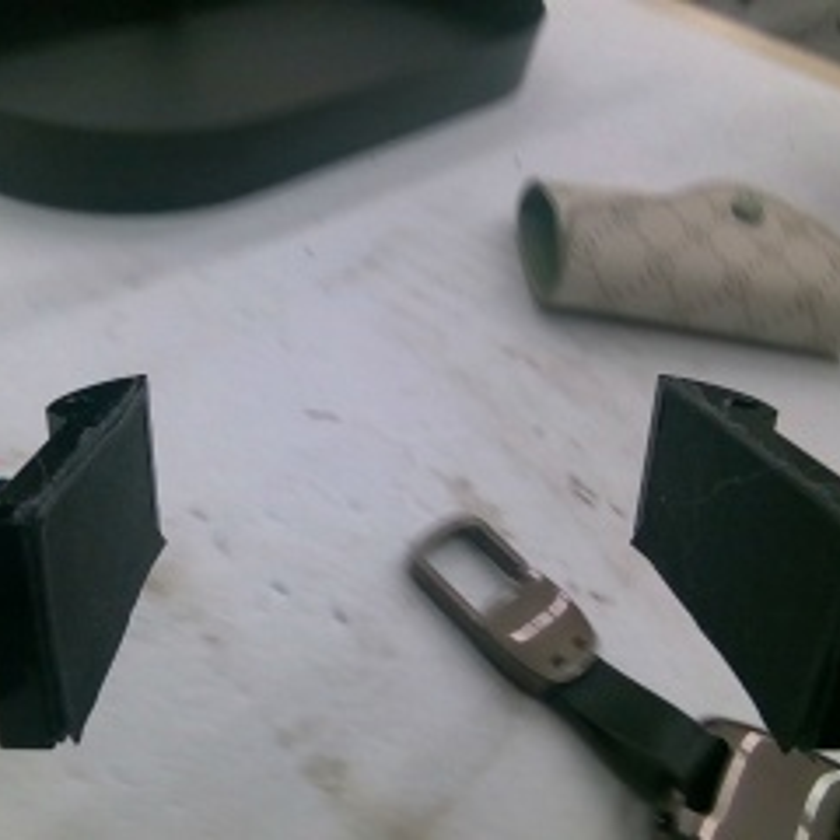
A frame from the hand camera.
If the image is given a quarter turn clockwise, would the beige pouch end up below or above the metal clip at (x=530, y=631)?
Below
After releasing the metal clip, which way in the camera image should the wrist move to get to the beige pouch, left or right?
Right
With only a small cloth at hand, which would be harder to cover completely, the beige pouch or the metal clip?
The beige pouch
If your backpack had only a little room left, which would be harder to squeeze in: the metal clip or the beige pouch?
The beige pouch
